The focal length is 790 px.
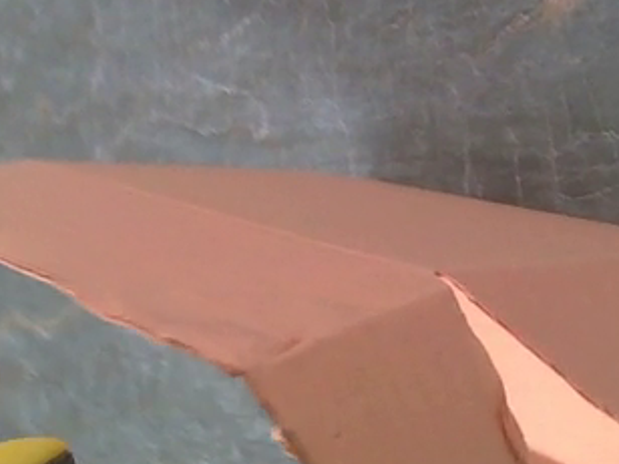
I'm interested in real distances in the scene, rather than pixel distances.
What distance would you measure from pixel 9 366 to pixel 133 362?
6.98 inches

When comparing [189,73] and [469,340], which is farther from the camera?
[189,73]

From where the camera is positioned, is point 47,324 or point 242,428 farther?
point 47,324

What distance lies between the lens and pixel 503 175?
26.9 cm

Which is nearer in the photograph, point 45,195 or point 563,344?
point 563,344

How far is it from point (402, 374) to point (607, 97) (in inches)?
6.75

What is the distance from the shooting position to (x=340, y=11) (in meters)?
0.320

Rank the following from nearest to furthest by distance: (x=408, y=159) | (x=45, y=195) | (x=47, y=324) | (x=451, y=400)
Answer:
(x=451, y=400) < (x=45, y=195) < (x=408, y=159) < (x=47, y=324)

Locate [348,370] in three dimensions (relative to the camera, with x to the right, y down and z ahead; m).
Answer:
(0.005, 0.016, 0.095)

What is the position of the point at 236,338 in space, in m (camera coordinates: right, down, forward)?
(-0.009, 0.013, 0.095)

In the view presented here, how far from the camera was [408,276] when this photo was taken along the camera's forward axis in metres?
0.116

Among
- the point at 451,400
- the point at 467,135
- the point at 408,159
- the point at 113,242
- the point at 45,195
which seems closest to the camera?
the point at 451,400

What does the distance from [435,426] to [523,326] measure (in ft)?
0.088

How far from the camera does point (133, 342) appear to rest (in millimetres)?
459

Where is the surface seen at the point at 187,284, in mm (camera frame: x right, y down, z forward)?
(-17, 7, 115)

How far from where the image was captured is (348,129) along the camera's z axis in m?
0.322

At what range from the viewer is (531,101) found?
0.258 metres

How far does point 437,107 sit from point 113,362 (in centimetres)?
27.8

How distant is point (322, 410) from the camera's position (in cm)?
9.0

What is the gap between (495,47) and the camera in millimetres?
266

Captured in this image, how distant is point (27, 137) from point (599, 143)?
418 mm

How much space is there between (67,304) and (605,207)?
37.4cm

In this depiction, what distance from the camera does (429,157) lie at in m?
0.292
